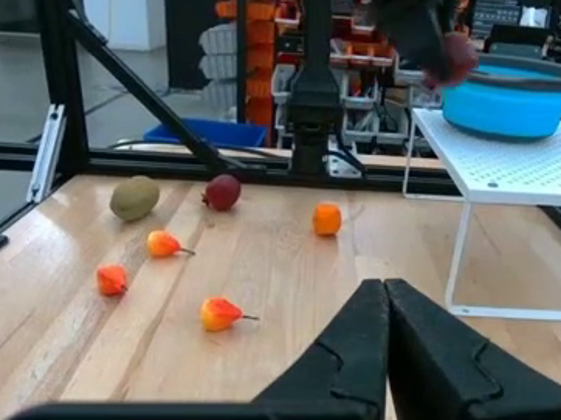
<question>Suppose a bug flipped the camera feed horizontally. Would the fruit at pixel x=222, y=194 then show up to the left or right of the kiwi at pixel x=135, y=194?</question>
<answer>Left</answer>
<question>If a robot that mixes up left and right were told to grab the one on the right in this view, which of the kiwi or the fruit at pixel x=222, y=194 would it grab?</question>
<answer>The kiwi</answer>
